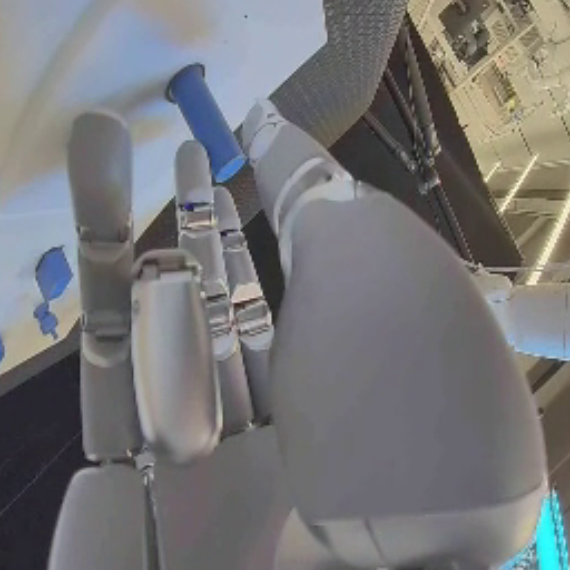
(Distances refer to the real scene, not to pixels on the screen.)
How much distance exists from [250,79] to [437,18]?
310.0 centimetres

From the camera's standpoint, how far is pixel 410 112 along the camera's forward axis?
629 millimetres

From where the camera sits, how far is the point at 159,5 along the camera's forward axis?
82mm

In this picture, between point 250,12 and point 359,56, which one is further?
point 359,56

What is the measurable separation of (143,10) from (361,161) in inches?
24.57

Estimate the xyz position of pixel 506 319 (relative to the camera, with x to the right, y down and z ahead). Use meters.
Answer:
(0.332, 0.050, 0.376)

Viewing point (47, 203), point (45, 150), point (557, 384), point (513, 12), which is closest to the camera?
point (45, 150)

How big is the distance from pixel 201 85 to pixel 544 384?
3.979 metres

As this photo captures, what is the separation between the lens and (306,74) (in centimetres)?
23.2

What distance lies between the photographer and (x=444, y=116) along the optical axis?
46.05 inches

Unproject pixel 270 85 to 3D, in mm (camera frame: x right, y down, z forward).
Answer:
(-12, -119, 203)

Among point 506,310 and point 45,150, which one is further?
point 506,310

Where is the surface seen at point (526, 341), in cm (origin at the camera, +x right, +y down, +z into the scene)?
(35.5, 7.8, 35.4)

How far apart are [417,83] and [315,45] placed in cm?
46.7

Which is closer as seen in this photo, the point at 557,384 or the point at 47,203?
the point at 47,203

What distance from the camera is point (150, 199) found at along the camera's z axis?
0.213 m

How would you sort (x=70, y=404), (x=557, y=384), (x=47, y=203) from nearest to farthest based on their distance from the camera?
(x=47, y=203) → (x=70, y=404) → (x=557, y=384)

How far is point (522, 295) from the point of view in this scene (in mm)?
365

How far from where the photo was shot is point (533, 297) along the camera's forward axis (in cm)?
34.8

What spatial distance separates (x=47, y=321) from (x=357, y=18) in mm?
297

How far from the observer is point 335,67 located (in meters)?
0.258

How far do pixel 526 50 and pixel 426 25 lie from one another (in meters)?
1.129

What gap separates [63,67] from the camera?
2.82 inches
